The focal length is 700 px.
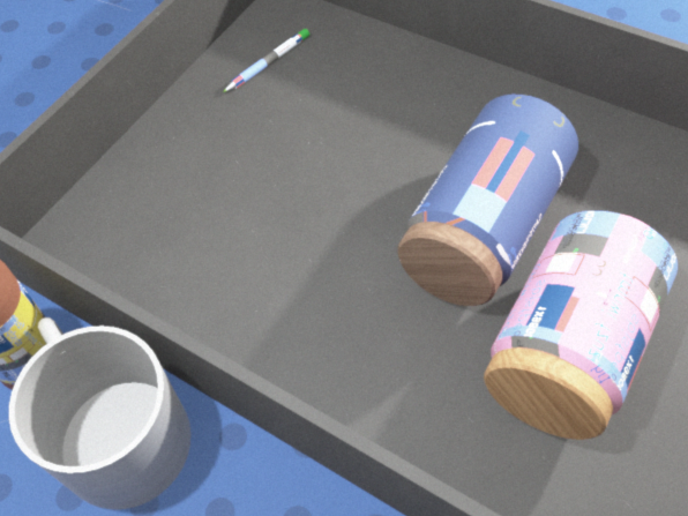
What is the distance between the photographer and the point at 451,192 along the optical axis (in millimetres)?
474

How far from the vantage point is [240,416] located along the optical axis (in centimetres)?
47.0

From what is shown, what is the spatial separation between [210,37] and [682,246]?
0.442 metres

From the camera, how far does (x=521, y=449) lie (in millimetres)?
456

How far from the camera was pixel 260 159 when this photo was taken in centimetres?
58.7

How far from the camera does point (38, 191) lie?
1.769 ft

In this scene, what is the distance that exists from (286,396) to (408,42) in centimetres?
39.6

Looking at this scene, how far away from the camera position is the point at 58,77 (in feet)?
2.121

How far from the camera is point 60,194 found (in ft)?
1.849

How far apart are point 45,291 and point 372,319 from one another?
0.239 meters

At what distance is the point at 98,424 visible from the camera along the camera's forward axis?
0.462m

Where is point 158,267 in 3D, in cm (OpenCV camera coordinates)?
(-14.1, 0.7, 53.0)

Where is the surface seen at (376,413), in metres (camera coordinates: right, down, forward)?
(0.022, 0.103, 0.468)

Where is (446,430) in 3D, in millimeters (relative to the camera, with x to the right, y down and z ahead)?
(66, 112, 462)

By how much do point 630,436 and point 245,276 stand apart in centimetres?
28.4

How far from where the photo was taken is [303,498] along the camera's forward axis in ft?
1.447

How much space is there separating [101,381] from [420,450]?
21.7 cm

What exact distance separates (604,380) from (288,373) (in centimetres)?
20.1
